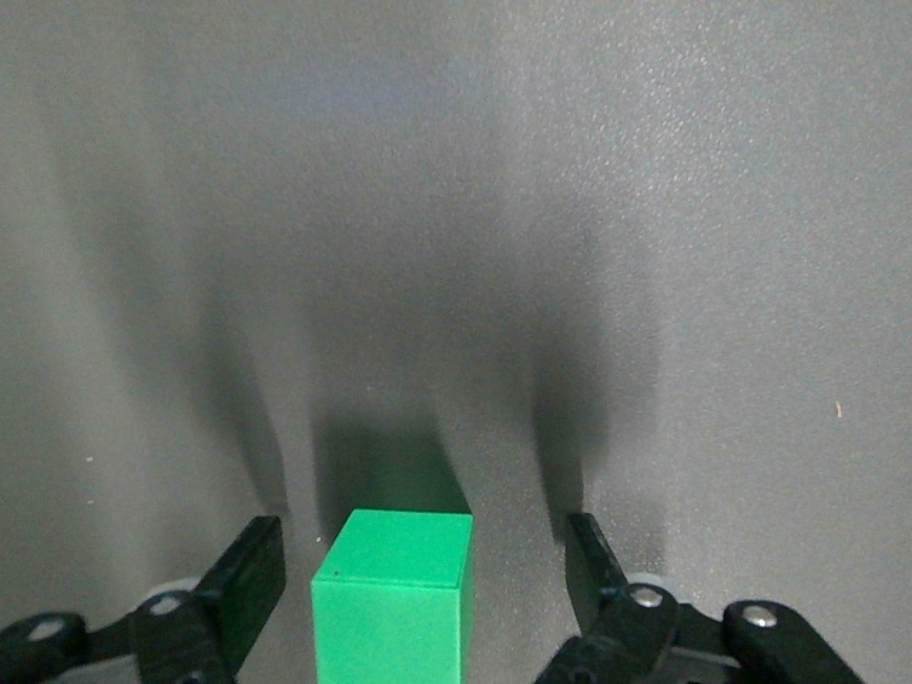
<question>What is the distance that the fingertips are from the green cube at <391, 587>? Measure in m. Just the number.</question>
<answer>0.044</answer>
